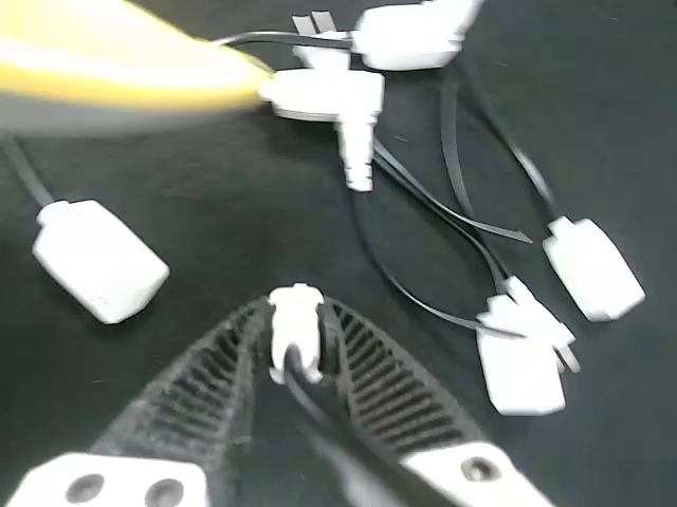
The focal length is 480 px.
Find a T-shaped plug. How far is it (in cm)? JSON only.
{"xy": [333, 100], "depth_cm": 24.3}
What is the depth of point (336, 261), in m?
0.246
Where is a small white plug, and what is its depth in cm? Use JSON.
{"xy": [294, 336], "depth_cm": 11.9}
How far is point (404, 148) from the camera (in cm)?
26.8
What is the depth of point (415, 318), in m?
0.251
